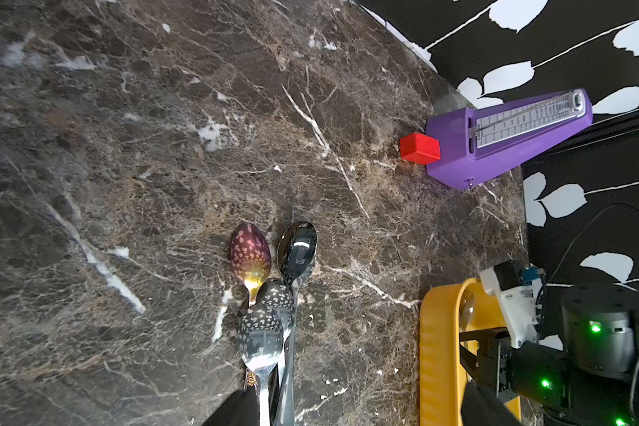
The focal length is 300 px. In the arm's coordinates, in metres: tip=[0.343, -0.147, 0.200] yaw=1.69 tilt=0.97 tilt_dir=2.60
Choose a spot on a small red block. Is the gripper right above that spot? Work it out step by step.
Small red block: at (421, 149)
Where the gripper would land: (192, 347)
Offset right in the image ≈ 0.254 m
Offset up in the image ≈ 0.227 m
Image right, in the arm's axes = (cos(yaw), sin(yaw)) = (cos(1.69), sin(1.69)) = (-0.119, 0.993)
Image up, in the arm's axes = (-sin(yaw), cos(yaw)) = (-0.993, -0.119)
Move = offset right × image right + offset up × image up = 0.254 × (-0.119, 0.993) + 0.227 × (-0.993, -0.119) = (-0.256, 0.225) m
New position = tip + move = (0.343, -0.147) + (-0.256, 0.225) = (0.087, 0.078) m
Distance to move = √((-0.256)² + 0.225²) = 0.341 m
Lined up (within 0.02 m)? 0.341 ≥ 0.02, so no
